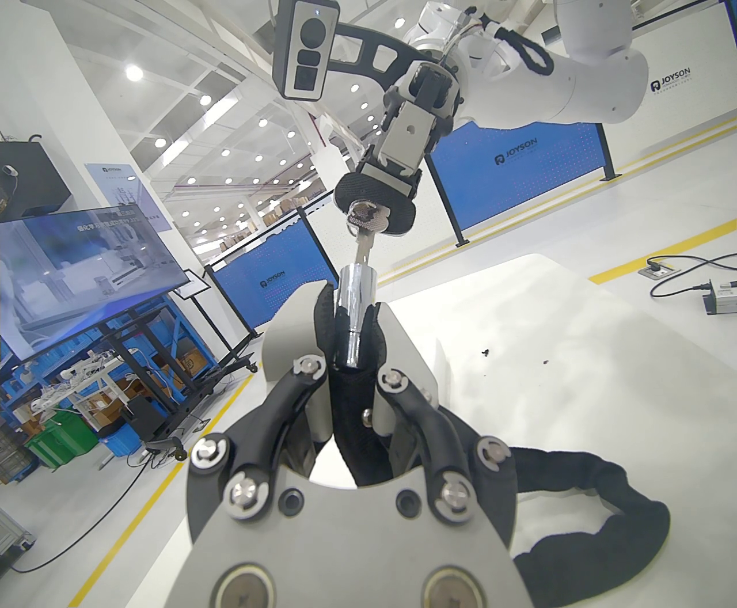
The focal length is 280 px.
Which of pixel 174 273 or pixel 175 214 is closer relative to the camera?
pixel 174 273

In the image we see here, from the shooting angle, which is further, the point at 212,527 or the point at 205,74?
the point at 205,74

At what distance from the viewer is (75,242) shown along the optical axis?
1.86 metres

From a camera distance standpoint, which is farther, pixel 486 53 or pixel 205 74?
pixel 205 74

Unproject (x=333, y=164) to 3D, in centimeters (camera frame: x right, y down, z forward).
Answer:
(-34.6, -258.3, 488.5)

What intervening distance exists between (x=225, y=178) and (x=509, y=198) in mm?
5197

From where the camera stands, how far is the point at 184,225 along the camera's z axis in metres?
4.79

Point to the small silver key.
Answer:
(368, 217)

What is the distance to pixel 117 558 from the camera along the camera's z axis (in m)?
1.20

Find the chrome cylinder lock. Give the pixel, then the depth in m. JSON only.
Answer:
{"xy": [354, 288], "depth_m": 0.133}

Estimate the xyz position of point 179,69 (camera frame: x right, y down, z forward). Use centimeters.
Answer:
(-215.0, -297.5, 318.6)

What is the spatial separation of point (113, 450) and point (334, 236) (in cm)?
304.1

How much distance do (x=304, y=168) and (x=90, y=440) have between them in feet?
18.46

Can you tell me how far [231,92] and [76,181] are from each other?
251.5cm

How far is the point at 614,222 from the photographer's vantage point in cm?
170.0

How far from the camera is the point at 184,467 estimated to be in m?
1.72

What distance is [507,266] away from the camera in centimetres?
58.0

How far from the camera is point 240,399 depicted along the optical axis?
2273 millimetres

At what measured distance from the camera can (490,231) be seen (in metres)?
2.75
